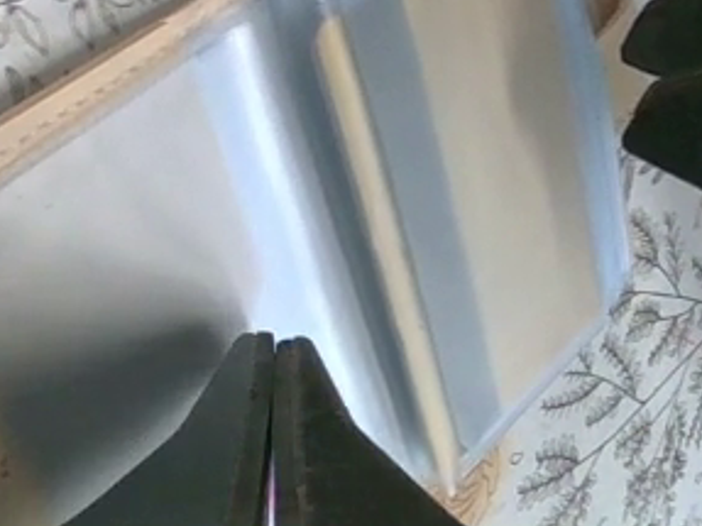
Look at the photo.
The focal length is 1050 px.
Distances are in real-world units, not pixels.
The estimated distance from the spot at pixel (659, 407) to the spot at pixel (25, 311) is 20 centimeters.
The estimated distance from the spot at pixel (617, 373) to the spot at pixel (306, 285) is 12 centimeters.
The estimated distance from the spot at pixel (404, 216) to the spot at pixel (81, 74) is 6 centimeters.
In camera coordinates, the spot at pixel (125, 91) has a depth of 13 centimeters.
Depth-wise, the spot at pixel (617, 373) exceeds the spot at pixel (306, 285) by 9 centimeters.
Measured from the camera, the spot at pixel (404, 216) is 17 centimeters away.
